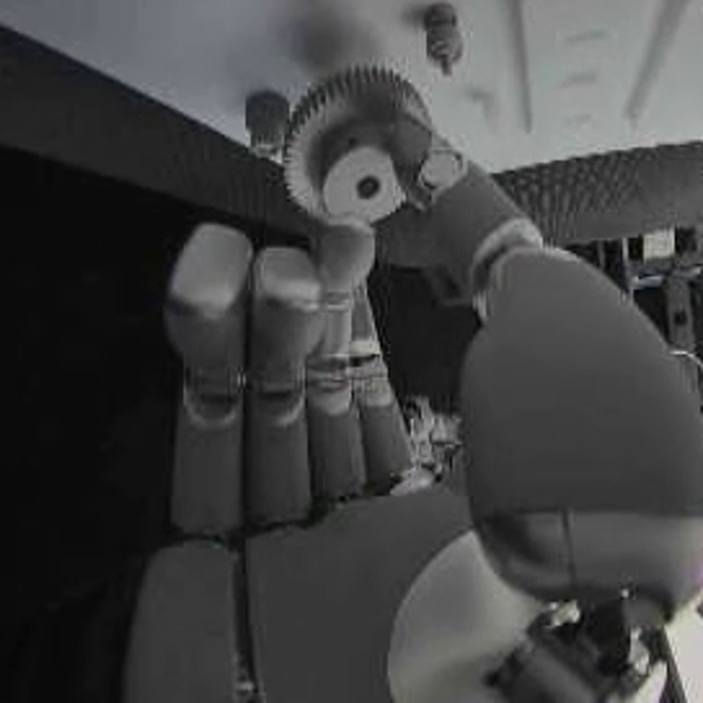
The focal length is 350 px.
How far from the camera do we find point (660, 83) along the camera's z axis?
106mm

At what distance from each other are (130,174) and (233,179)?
7.9 cm

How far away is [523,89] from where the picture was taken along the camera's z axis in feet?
0.439

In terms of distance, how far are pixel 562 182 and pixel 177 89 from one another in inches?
11.90

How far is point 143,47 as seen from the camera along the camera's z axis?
10.7 centimetres

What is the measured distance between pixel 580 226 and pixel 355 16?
0.450 m

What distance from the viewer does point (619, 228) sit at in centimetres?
41.6

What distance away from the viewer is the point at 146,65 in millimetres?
117

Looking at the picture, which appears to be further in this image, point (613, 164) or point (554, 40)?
point (613, 164)

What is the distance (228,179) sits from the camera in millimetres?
247

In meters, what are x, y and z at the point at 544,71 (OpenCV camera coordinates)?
(0.081, -0.098, 0.114)

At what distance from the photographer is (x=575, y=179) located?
0.822 feet

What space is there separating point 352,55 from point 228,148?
0.111 metres

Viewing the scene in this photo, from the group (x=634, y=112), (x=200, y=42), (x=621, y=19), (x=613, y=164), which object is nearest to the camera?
(x=621, y=19)

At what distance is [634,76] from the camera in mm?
106

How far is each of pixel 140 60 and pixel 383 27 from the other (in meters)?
0.104

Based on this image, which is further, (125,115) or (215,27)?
(125,115)

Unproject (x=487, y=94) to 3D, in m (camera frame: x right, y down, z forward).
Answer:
(0.066, -0.104, 0.146)

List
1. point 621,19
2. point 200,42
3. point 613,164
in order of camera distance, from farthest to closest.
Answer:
point 613,164 > point 200,42 > point 621,19

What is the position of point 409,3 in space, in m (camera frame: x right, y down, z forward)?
(0.016, -0.098, 0.096)

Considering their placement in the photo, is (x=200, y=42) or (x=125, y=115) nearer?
(x=200, y=42)

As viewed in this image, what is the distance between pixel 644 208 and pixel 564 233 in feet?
0.447

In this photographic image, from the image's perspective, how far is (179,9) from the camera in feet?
0.305
